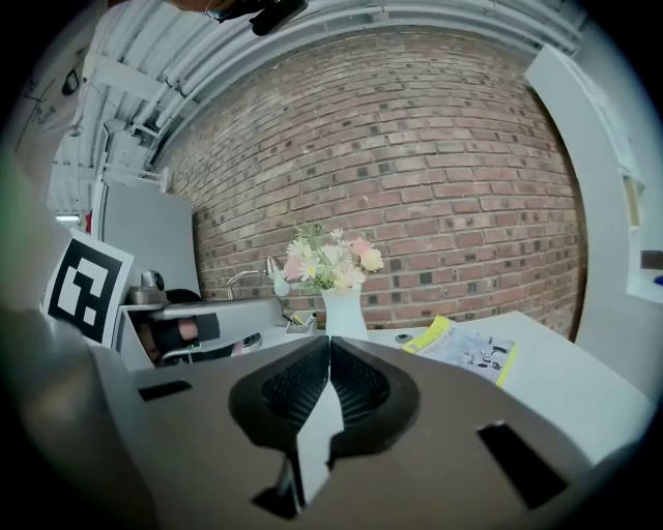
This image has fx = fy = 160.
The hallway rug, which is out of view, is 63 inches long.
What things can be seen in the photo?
There is a vase of flowers, a magazine or booklet, a sink with a faucet, a black-and-white square marker, a brick wall and a black gripper.
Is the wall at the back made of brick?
Yes, the wall at the back is made of brick.
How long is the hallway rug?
The hallway rug is 63 inches long.
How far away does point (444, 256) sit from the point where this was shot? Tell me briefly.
Close to 466 mm.
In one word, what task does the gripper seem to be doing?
Reaching
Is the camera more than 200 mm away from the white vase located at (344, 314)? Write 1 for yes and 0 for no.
1
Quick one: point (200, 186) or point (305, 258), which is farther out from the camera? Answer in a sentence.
Point (200, 186), it's more distant.
